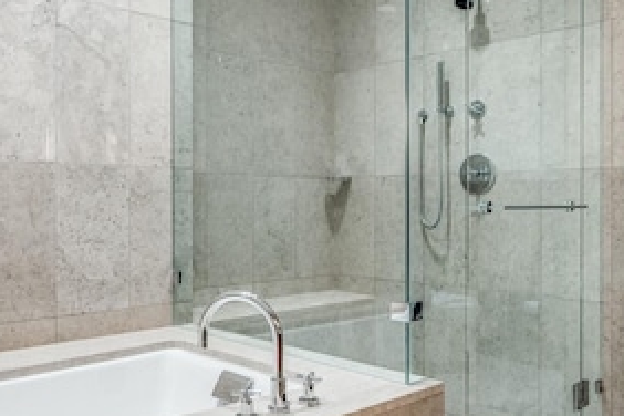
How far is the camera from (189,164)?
8.77 ft

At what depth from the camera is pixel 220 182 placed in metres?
2.67

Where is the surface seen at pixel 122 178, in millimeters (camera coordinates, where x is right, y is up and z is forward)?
(-731, 115, 2466)

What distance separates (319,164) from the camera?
2.63 m

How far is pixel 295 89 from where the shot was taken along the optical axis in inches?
106

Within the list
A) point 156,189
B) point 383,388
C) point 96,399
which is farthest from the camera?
point 156,189

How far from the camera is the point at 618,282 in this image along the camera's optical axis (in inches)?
109

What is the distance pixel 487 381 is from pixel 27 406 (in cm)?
157

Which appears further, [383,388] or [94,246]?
[94,246]

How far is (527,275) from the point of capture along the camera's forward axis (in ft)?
8.53

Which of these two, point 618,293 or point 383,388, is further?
point 618,293

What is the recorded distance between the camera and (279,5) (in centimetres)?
271

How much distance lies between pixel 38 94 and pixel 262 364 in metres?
1.20

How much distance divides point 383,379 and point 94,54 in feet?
5.05

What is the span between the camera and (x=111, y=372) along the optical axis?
2.15 meters

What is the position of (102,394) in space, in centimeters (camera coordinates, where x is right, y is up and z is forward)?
(-70, -62, 213)

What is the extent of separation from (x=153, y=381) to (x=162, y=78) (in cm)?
117

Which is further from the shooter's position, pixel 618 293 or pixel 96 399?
pixel 618 293

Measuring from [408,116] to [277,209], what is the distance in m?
0.76

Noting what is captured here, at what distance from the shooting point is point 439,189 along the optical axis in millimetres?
2208

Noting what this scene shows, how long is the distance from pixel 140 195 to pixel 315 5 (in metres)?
1.04

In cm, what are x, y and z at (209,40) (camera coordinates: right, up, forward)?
(-43, 69, 267)

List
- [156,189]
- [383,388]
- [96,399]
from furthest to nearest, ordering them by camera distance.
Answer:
[156,189] → [96,399] → [383,388]
